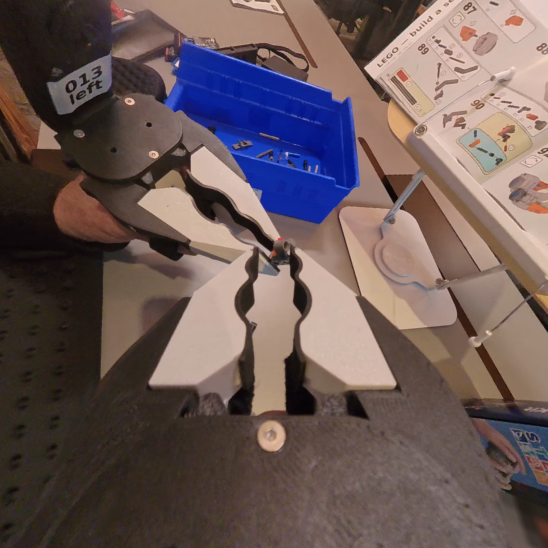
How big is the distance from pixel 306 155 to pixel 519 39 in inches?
11.66

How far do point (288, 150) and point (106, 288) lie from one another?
0.391m

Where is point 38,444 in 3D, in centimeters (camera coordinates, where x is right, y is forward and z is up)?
(-19.7, 19.9, -14.3)

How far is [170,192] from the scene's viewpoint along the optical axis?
157 mm

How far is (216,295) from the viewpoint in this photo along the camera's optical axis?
94mm

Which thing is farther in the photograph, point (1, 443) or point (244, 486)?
point (1, 443)

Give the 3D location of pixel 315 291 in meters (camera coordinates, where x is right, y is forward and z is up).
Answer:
(0.017, 0.097, -0.007)

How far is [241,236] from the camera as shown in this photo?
0.367 metres

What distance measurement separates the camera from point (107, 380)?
0.210ft

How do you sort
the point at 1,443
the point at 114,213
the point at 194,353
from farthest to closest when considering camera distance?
1. the point at 1,443
2. the point at 114,213
3. the point at 194,353

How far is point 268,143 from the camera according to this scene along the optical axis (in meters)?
0.459

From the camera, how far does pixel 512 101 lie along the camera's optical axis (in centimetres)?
23.1

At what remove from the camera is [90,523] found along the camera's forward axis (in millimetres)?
39

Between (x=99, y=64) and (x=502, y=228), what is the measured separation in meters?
0.333

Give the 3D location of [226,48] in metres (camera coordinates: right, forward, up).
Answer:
(-0.100, 0.494, 0.474)

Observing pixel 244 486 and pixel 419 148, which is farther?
pixel 419 148

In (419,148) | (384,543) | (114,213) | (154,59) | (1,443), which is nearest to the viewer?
(384,543)

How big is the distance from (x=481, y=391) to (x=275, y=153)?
1.671ft

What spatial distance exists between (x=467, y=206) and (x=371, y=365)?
26.8 centimetres

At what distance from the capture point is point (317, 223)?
0.405 meters

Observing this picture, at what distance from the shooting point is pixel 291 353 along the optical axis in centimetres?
30.0

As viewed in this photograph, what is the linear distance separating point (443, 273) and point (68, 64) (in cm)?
51.8

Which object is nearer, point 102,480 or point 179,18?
point 102,480
